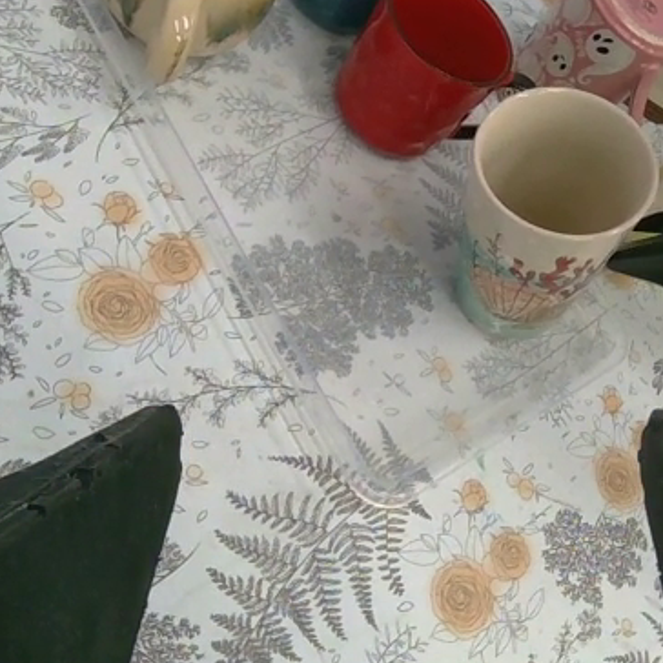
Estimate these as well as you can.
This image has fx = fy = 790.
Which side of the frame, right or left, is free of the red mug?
Left
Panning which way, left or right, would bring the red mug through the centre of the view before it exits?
Right
